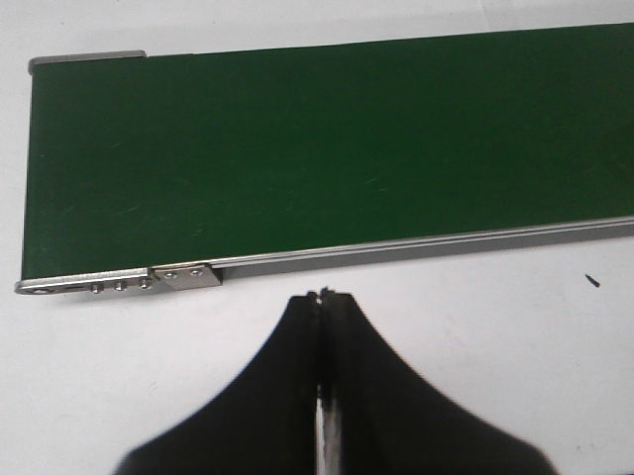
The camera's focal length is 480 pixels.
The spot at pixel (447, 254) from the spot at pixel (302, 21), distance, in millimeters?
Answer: I get 242 millimeters.
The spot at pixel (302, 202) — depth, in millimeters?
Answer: Close to 315 millimeters.
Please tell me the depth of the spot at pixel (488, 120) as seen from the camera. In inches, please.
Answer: Looks like 13.4 inches.
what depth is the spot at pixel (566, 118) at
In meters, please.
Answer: Somewhere near 0.342 meters.
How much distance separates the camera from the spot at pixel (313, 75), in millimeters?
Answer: 343 millimeters.
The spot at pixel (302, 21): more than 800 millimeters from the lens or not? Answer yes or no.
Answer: no
